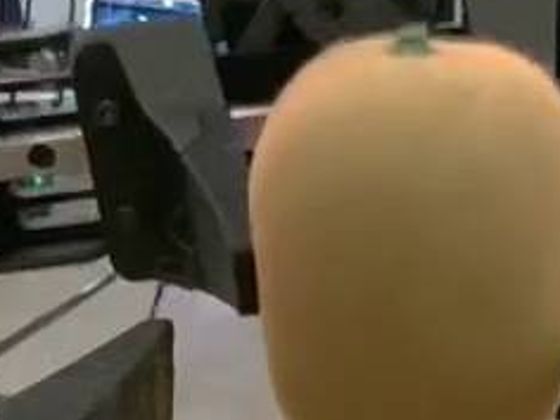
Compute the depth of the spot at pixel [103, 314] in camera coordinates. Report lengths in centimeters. 373.9 cm.
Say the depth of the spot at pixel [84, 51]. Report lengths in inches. 6.3 in or so.
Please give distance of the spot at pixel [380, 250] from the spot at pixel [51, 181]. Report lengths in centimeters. They're about 11.8 cm apart.
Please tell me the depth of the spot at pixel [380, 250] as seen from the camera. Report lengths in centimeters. It's 9.3 cm away.
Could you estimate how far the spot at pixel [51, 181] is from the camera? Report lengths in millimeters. Its depth is about 189 mm.
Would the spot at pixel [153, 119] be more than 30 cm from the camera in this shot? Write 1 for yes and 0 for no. 0
